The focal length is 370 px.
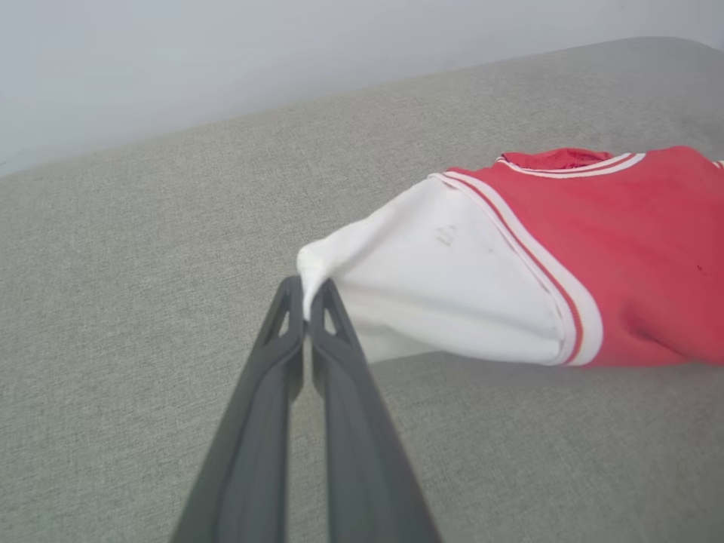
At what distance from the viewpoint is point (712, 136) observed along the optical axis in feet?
1.208

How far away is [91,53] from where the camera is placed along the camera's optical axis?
1.380ft

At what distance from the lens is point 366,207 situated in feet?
0.955

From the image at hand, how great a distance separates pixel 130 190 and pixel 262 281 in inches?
6.66

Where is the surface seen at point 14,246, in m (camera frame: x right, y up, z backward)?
(-0.283, 0.020, -0.266)

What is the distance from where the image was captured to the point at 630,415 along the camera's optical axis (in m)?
0.220

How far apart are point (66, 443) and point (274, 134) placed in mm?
299

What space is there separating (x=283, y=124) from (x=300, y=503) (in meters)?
0.330

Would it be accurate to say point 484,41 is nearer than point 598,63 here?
No

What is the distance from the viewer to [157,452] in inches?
7.45

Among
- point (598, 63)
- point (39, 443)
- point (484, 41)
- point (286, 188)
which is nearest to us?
point (39, 443)

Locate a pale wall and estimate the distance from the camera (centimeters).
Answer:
[145, 69], 46.1 centimeters

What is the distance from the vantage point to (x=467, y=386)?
0.221m

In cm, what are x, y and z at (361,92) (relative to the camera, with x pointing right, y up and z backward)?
(0.0, 20.4, -41.3)

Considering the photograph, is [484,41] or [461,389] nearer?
[461,389]

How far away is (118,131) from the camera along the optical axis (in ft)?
1.668

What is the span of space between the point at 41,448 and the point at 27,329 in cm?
8.6

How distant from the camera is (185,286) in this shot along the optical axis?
245 mm
